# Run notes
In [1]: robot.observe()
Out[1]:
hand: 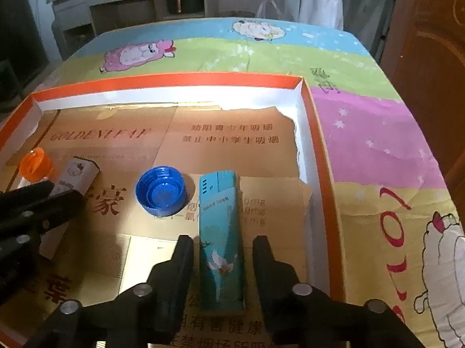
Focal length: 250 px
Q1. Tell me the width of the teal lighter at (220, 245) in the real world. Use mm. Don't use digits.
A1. twenty-two millimetres

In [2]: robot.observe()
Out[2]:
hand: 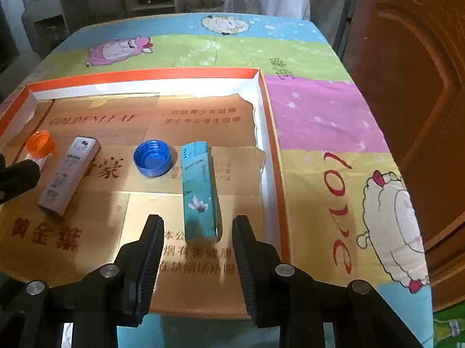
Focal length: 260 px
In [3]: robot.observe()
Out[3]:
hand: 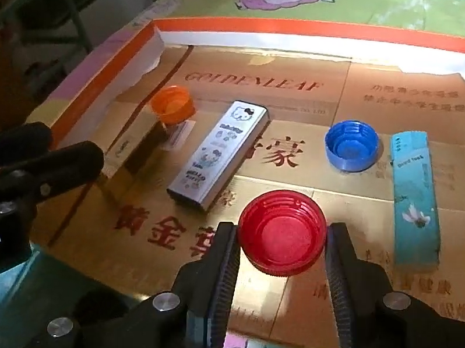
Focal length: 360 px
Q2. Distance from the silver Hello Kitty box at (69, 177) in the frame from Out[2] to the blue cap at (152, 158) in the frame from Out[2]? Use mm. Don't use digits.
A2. seventy-four millimetres

